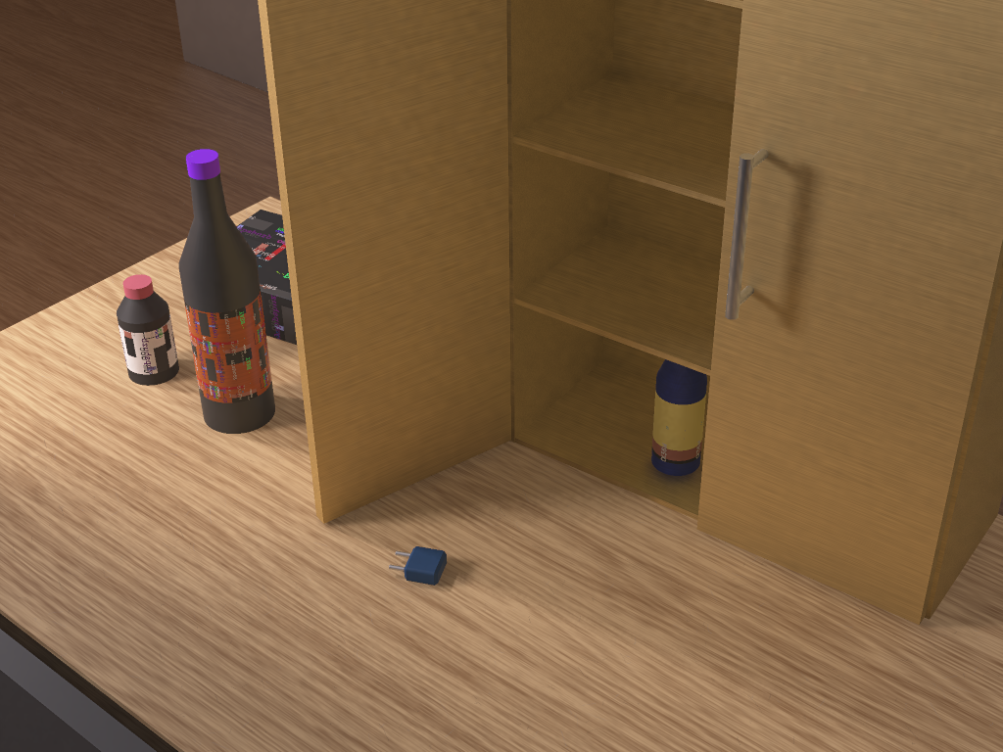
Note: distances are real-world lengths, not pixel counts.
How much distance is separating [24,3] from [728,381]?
362.9 centimetres

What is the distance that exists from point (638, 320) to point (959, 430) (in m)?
0.328

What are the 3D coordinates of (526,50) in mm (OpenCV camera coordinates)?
(22, -284, 1256)

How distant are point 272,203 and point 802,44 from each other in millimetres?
1004

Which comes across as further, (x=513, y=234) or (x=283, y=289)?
(x=283, y=289)

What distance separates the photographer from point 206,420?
1.512 m

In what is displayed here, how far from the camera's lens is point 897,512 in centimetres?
121.4

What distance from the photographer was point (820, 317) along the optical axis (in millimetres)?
1164

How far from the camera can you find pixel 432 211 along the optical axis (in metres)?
1.274

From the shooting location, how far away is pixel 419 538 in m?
1.365

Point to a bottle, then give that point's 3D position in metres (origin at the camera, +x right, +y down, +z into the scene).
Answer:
(678,419), at (0.170, 0.042, 1.386)

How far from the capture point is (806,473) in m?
1.252

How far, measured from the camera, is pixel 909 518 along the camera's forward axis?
1.209 metres

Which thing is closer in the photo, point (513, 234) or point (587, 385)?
point (513, 234)

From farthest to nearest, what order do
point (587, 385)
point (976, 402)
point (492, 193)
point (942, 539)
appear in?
point (587, 385)
point (492, 193)
point (942, 539)
point (976, 402)

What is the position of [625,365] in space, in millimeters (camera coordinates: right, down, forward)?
(135, -11, 1575)

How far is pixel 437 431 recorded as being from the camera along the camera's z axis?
55.56 inches

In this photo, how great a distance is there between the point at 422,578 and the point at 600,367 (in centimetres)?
37.9
